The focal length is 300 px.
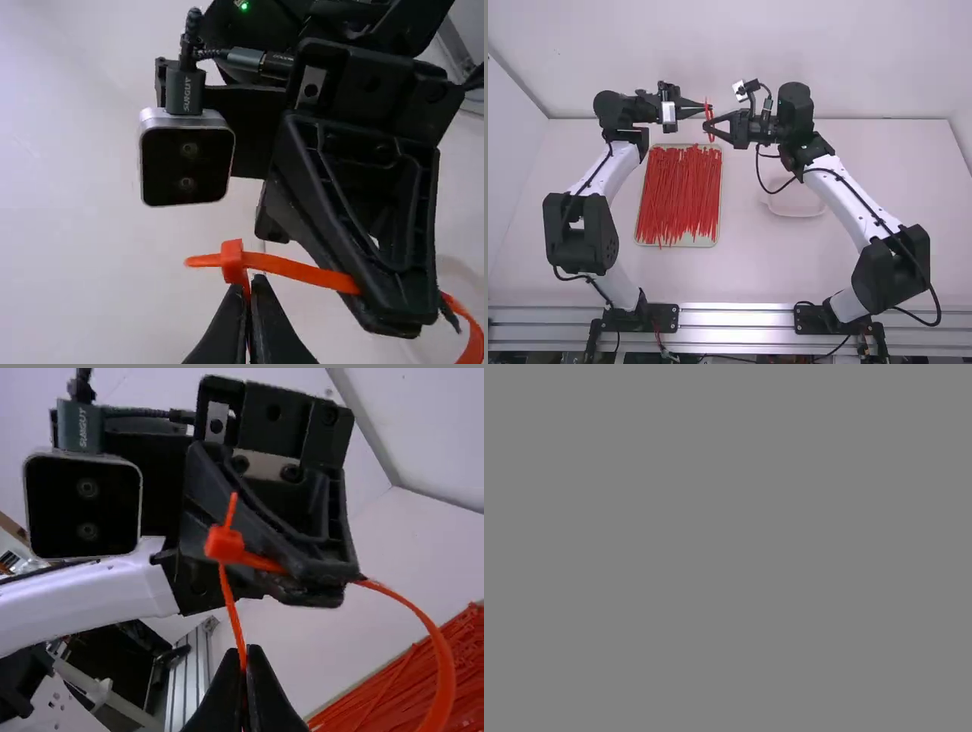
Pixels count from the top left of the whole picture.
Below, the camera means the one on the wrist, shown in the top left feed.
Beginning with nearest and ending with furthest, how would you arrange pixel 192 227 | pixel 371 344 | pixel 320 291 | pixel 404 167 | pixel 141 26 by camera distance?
1. pixel 404 167
2. pixel 371 344
3. pixel 320 291
4. pixel 192 227
5. pixel 141 26

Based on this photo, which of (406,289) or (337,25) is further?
(337,25)

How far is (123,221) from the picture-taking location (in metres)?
0.58

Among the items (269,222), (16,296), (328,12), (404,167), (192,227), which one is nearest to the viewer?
(404,167)

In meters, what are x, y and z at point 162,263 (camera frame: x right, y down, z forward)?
(-0.172, 0.156, 0.585)

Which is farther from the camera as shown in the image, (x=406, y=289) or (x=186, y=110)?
(x=186, y=110)

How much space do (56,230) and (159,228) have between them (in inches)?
8.53

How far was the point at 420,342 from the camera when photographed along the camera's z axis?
0.44m

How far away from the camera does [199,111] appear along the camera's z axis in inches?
5.16

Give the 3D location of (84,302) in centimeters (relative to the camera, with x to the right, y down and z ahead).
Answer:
(-23.5, 16.8, 42.0)

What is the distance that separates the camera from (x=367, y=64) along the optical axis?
4.68 inches

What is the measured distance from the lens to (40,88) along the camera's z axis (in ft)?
2.12

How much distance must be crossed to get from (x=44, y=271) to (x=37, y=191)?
143 mm

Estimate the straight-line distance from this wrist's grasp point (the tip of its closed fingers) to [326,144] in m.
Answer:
0.06

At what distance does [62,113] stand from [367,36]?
2.199 ft

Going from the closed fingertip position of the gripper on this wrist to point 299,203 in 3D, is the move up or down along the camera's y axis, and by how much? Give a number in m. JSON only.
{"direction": "up", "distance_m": 0.027}

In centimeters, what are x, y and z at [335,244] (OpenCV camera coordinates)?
(2.6, 1.8, 8.9)

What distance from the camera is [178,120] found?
0.13m

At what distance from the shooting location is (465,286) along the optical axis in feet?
1.48

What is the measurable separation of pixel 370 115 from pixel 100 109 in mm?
799

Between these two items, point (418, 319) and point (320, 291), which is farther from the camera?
point (320, 291)

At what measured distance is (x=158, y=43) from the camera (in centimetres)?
84.1

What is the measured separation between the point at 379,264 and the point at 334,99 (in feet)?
0.24

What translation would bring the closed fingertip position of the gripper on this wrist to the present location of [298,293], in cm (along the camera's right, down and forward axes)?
(11.9, 22.7, 61.4)

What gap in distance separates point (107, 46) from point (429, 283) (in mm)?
995

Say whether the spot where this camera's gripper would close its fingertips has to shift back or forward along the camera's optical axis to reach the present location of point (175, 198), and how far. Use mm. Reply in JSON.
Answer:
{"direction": "forward", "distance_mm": 46}

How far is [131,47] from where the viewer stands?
2.787 feet
